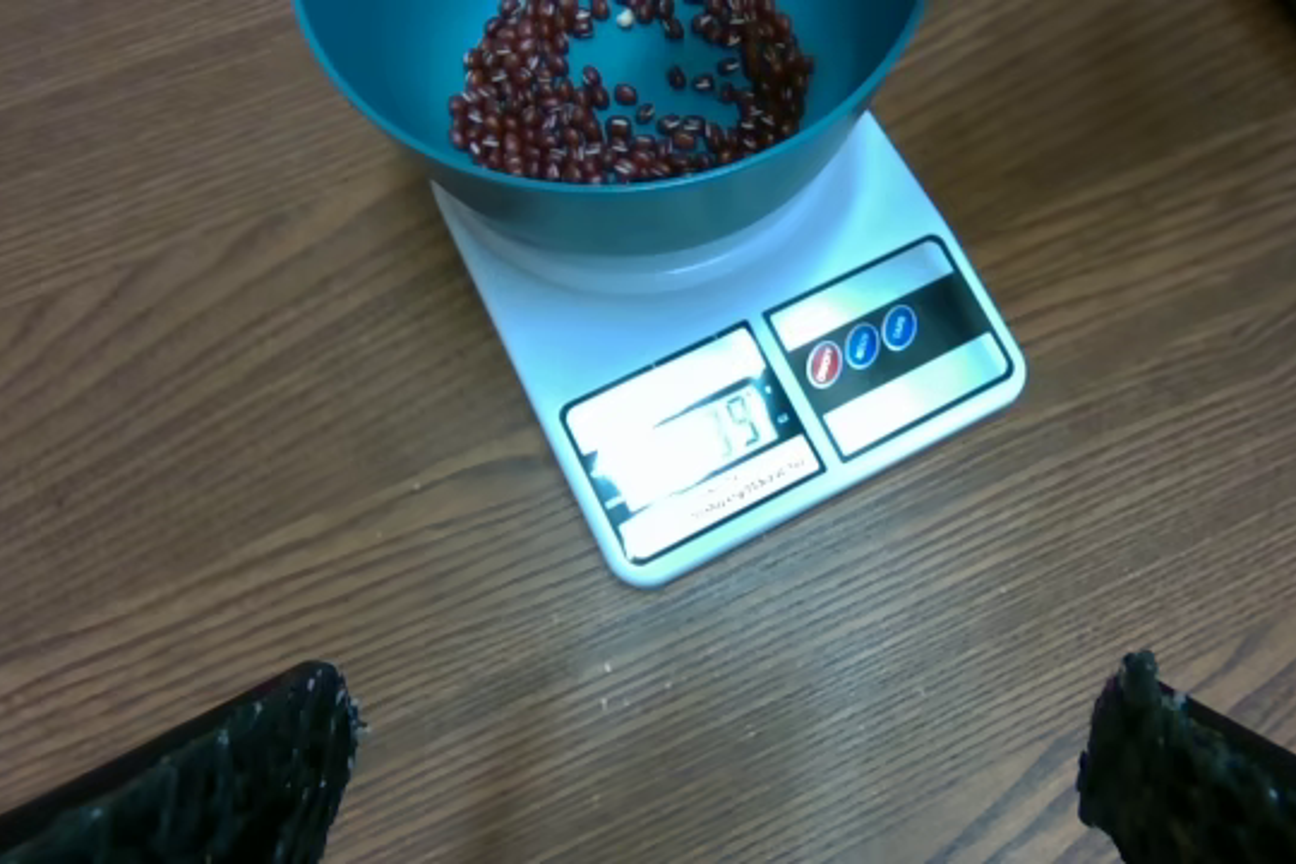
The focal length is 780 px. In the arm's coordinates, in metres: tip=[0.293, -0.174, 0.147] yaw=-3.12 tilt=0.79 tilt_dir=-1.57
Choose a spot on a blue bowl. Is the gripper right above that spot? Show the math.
Blue bowl: at (387, 44)
Going straight down, the gripper lands at: (720, 707)
Offset right in the image: about -0.099 m
Offset up in the image: about 0.178 m
Image right, in the arm's axes = (cos(yaw), sin(yaw)) = (cos(-3.12), sin(-3.12)) = (-1.000, -0.022)
Image up, in the arm's axes = (-sin(yaw), cos(yaw)) = (0.022, -1.000)
Move = offset right * image right + offset up * image up = -0.099 * (-1.000, -0.022) + 0.178 * (0.022, -1.000) = (0.103, -0.176) m
Goal = tip + move = (0.293, -0.174) + (0.103, -0.176) = (0.396, -0.350) m
Distance to move = sqrt(0.103^2 + (-0.176)^2) = 0.204 m
Lined up (within 0.02 m)? 0.204 >= 0.02, so no
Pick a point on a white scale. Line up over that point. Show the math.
White scale: at (745, 368)
Going straight down, the gripper lands at: (720, 707)
Offset right in the image: about 0.006 m
Offset up in the image: about 0.103 m
Image right, in the arm's axes = (cos(yaw), sin(yaw)) = (cos(-3.12), sin(-3.12)) = (-1.000, -0.022)
Image up, in the arm's axes = (-sin(yaw), cos(yaw)) = (0.022, -1.000)
Move = offset right * image right + offset up * image up = 0.006 * (-1.000, -0.022) + 0.103 * (0.022, -1.000) = (-0.004, -0.103) m
Goal = tip + move = (0.293, -0.174) + (-0.004, -0.103) = (0.289, -0.277) m
Distance to move = sqrt((-0.004)^2 + (-0.103)^2) = 0.103 m
Lined up already (within 0.02 m)? 0.103 >= 0.02, so no
